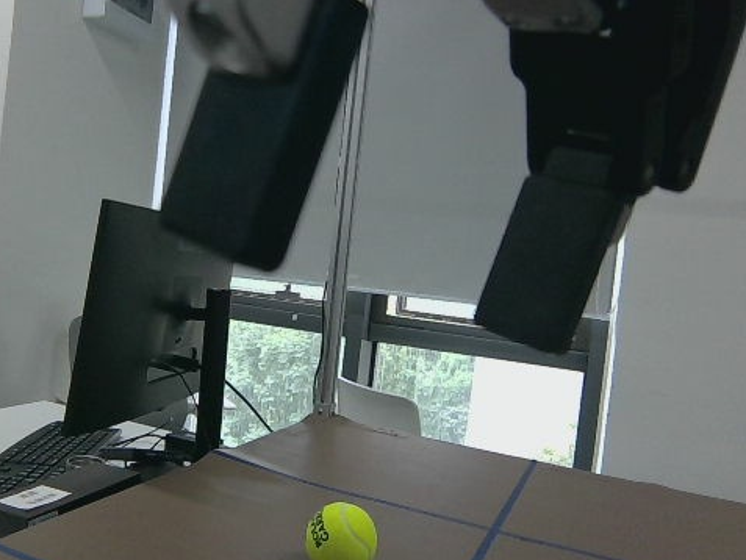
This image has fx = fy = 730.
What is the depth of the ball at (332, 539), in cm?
67.9
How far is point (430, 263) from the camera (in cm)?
248.7
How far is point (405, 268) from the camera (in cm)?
252.0
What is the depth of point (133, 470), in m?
1.137
